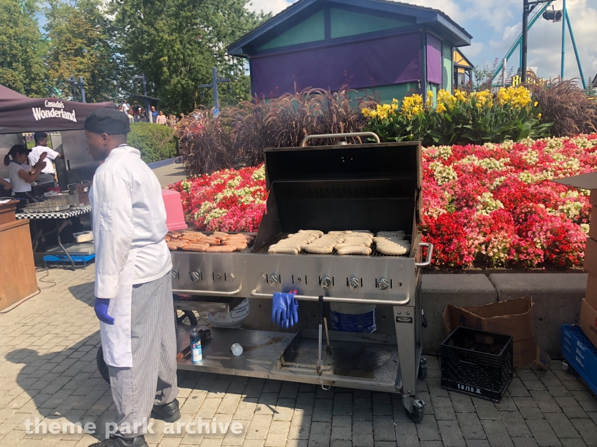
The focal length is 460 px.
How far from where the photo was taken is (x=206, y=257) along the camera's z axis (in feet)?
11.3

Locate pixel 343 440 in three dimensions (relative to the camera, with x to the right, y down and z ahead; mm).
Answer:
(304, 1460, 3100)

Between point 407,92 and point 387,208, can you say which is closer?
point 387,208

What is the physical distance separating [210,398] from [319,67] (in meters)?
12.0

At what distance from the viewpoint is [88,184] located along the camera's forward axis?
369 inches

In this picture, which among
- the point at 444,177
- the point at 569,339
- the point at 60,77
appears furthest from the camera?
the point at 60,77

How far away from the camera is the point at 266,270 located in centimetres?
328

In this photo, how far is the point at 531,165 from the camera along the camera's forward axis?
20.1 ft

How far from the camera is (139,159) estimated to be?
10.1ft

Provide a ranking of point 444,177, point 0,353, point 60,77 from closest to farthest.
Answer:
point 0,353 → point 444,177 → point 60,77

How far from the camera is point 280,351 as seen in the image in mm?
3957

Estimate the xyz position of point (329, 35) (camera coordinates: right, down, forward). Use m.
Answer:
(0.92, -5.62, 13.79)

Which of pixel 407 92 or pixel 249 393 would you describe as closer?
pixel 249 393

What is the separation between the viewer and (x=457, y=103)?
25.3 feet

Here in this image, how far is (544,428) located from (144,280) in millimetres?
2818

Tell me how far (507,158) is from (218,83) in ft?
99.1

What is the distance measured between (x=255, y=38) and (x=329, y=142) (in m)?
7.35

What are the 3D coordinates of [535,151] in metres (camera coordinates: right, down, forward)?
(3.36, -1.03, 6.54)

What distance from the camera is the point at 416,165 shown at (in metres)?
3.63

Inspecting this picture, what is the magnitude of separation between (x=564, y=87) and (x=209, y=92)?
2936 centimetres

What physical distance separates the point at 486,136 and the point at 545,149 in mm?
955

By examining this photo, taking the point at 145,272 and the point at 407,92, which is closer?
the point at 145,272

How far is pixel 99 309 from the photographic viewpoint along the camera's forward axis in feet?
9.07
